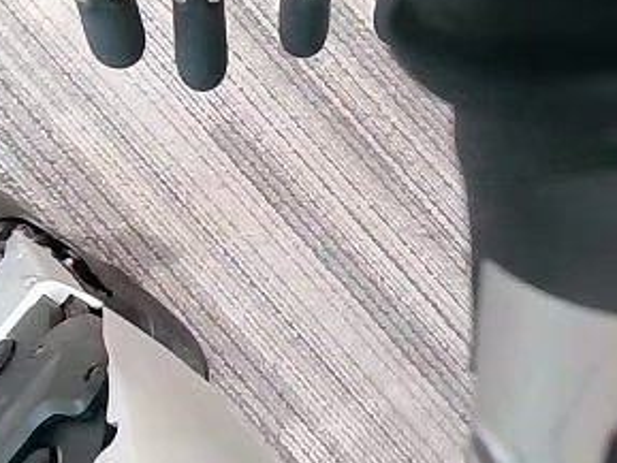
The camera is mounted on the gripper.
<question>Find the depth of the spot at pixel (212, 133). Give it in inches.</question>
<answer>19.5 inches</answer>
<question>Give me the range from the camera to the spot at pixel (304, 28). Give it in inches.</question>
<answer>7.1 inches</answer>
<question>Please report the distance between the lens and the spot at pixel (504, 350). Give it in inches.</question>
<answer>2.5 inches</answer>
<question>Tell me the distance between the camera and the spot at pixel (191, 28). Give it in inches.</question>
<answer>6.6 inches</answer>
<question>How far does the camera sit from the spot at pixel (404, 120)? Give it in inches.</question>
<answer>21.7 inches</answer>
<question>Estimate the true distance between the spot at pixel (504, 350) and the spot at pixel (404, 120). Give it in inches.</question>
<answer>19.7 inches</answer>
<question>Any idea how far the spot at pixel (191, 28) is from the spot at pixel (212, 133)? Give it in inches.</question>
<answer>13.0 inches</answer>
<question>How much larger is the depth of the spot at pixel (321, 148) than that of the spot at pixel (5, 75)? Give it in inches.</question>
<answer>2.9 inches</answer>
